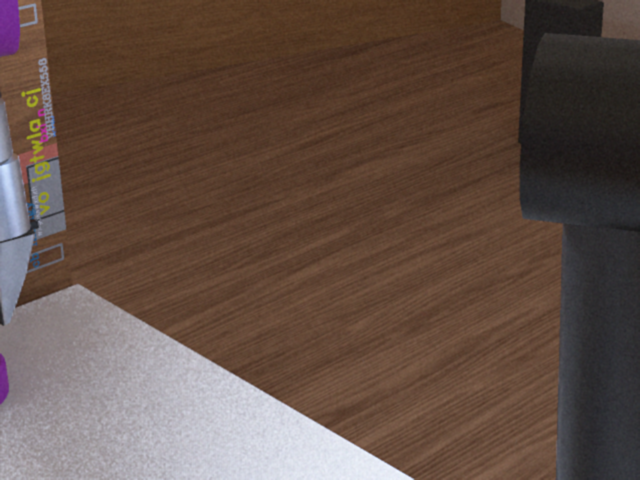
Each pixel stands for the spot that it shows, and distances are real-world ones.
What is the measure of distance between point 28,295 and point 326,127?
2432 mm

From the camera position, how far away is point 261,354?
2.715 meters

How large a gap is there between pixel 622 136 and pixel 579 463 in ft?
0.767

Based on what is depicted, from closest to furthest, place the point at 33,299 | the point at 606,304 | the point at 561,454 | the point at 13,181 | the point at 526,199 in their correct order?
1. the point at 526,199
2. the point at 606,304
3. the point at 561,454
4. the point at 13,181
5. the point at 33,299

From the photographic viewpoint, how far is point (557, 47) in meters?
0.628

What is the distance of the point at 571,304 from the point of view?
696 millimetres

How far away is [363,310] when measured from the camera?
2.877 m

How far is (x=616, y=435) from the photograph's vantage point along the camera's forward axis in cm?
72.9

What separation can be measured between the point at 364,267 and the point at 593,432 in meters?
2.329

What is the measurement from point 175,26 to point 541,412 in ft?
7.351

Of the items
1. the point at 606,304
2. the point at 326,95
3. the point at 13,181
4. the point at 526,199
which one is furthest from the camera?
the point at 326,95

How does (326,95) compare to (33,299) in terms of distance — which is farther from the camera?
(326,95)

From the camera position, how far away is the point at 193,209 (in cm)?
337.6

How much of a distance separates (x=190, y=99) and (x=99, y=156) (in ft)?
1.675

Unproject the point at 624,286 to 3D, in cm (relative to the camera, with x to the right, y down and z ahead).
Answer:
(15.1, 2.3, 66.1)

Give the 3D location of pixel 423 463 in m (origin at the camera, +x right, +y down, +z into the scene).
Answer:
(0.183, 0.396, 2.361)

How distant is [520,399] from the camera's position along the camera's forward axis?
254.5 centimetres

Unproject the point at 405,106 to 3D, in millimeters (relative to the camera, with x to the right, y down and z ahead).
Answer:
(259, -404, 4040)

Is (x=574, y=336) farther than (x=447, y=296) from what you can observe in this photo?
No

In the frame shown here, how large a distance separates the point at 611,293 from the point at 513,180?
2872mm

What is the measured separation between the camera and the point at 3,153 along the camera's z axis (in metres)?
0.887

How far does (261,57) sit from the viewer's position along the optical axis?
4479 mm

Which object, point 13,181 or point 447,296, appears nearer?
point 13,181
